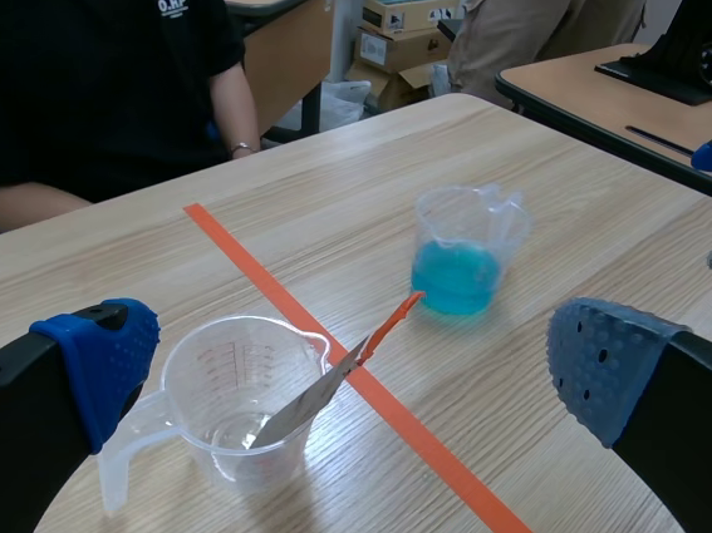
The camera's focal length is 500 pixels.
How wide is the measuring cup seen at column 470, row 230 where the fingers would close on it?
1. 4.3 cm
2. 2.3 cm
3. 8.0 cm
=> 3
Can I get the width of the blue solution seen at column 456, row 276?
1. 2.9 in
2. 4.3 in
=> 1
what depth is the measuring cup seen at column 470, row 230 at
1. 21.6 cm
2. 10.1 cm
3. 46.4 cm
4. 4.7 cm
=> 3
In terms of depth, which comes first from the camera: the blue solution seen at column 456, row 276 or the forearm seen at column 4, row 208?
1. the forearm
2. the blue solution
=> 2
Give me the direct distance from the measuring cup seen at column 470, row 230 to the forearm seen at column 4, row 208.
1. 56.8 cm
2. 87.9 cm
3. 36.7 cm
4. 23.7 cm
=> 1
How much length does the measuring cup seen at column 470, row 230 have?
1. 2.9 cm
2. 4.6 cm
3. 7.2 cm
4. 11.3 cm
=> 4
